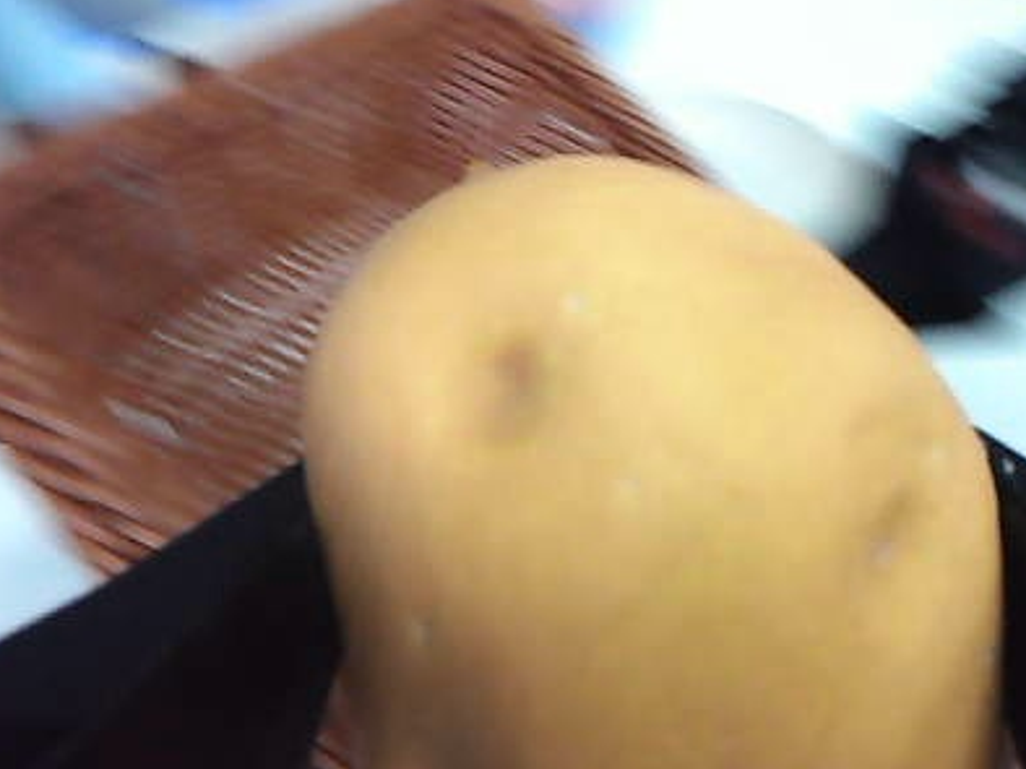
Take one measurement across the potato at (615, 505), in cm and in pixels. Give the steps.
Physical span ~ 5.9 cm
Edges: (313, 505), (996, 505)
Apparent span = 996 - 313 = 683 px
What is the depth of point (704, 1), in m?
0.926
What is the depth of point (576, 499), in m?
0.084
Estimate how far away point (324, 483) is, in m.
0.097
